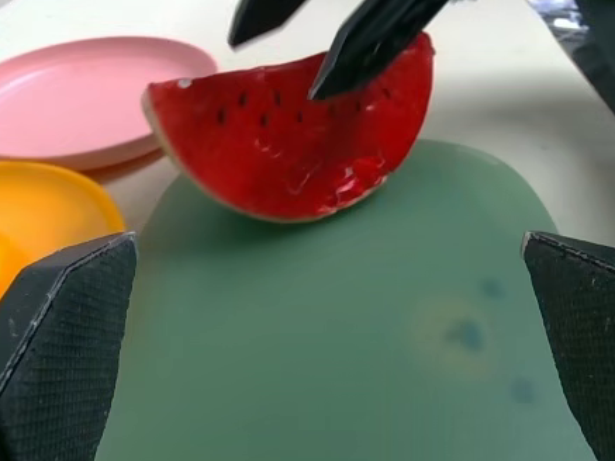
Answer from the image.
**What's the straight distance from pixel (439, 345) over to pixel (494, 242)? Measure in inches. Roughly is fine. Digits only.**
3

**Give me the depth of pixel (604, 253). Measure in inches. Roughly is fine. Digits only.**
3

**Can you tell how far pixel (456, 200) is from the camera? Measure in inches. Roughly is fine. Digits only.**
12

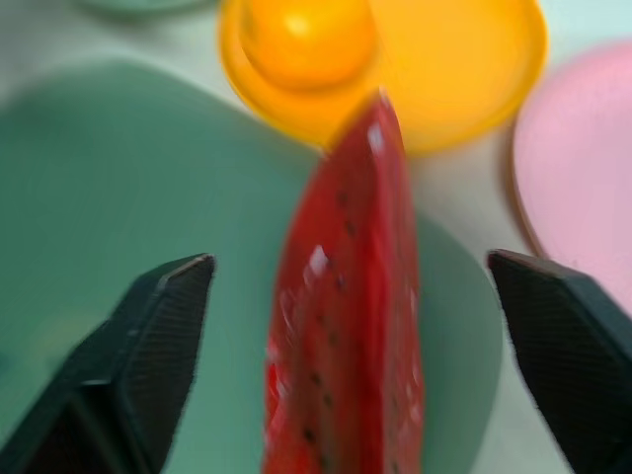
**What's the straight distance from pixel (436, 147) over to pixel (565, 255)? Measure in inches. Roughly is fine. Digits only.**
3

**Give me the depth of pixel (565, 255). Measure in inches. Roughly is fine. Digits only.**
8

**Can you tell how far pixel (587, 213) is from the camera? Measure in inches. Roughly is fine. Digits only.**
8

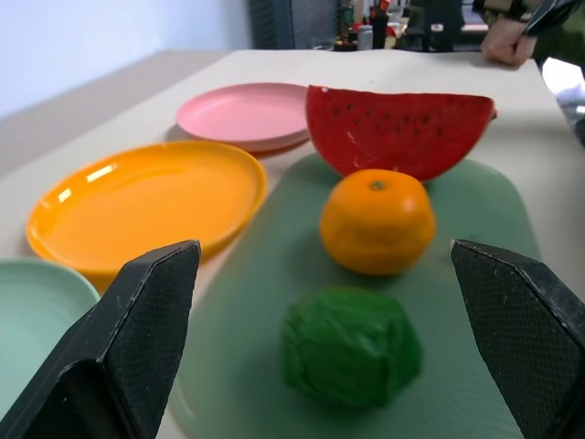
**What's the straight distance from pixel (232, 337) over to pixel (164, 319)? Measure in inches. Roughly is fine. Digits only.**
5

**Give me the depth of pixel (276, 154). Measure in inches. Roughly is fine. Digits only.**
16

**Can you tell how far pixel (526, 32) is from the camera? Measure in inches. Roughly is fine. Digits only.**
8

